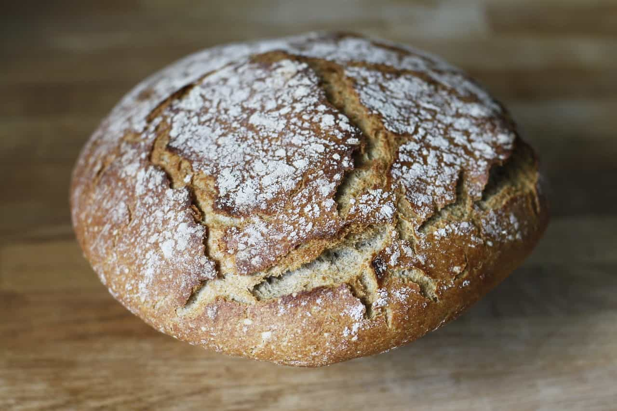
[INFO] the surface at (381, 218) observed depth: 42cm.
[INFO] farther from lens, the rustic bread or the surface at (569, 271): The surface at (569, 271).
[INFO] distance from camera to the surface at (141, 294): 44cm.
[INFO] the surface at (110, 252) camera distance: 45cm.
